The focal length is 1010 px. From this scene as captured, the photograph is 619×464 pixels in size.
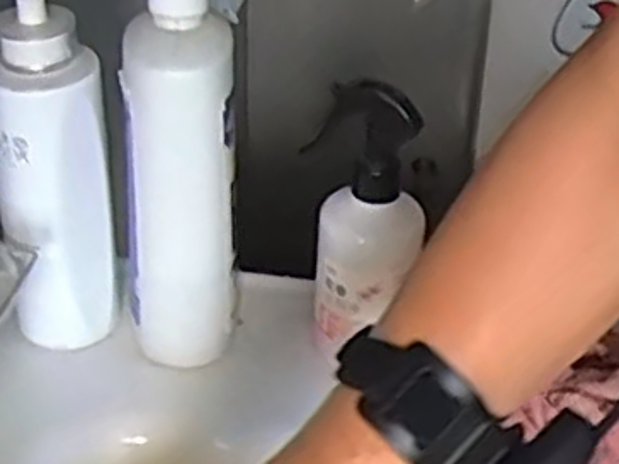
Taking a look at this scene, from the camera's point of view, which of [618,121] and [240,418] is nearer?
[618,121]

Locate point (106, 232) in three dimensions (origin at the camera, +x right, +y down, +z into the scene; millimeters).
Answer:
(-116, 0, 568)

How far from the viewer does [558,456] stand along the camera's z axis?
372mm

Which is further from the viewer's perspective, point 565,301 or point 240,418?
point 240,418

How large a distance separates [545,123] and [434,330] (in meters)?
0.087

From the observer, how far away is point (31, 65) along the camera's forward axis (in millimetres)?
506

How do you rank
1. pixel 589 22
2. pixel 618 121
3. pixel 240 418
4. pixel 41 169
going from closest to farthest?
1. pixel 618 121
2. pixel 41 169
3. pixel 240 418
4. pixel 589 22

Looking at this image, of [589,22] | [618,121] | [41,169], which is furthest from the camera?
[589,22]

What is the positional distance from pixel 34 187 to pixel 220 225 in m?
0.101

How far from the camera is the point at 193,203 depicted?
53.3 cm

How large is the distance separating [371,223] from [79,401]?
0.195 m

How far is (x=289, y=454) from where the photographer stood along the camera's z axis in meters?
0.385

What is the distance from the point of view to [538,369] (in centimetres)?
38.0

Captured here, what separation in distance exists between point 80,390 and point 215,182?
5.95 inches

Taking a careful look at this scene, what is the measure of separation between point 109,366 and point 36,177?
13.3 cm

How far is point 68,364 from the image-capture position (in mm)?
595

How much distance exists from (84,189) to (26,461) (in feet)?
0.488

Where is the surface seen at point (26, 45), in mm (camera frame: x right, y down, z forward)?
(-142, -94, 497)

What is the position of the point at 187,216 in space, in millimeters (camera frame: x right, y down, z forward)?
(-65, -8, 536)

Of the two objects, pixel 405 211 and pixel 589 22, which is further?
pixel 589 22

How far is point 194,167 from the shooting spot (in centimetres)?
52.1

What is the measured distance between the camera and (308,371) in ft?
2.005

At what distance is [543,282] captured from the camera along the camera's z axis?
1.213 feet
